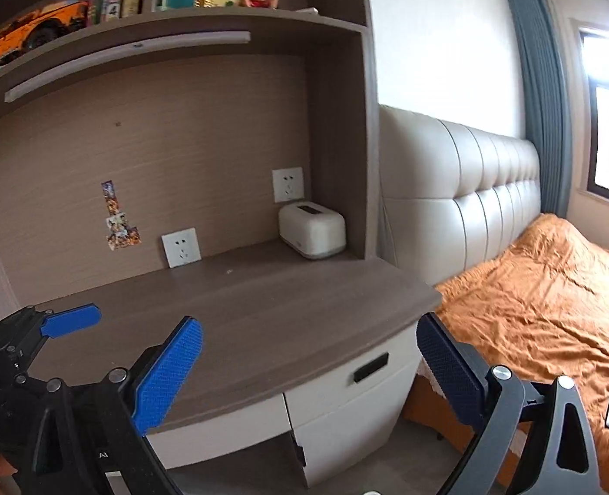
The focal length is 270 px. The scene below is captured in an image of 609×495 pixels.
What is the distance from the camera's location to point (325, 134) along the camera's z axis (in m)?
0.599

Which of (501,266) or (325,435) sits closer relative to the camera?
(325,435)

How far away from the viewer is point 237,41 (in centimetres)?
36.5

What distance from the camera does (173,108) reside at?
0.480 metres

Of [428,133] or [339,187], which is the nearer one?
[339,187]

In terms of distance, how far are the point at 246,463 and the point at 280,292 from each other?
82.2 centimetres

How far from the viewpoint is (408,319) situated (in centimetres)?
39.6

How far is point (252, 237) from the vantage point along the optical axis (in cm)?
69.1

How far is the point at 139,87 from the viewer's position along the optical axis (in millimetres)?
420

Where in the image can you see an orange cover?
(549, 307)

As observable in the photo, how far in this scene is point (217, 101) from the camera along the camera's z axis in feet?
1.715

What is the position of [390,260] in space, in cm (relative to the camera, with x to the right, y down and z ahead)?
(25.6, 4.0, 77.1)

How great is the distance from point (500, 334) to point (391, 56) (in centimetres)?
95.3

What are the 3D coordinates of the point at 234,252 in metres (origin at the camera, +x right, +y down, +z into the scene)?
(-0.177, 0.012, 0.659)

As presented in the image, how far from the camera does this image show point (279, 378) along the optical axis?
311mm

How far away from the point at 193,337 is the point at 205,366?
0.275m

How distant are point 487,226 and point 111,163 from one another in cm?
123.7
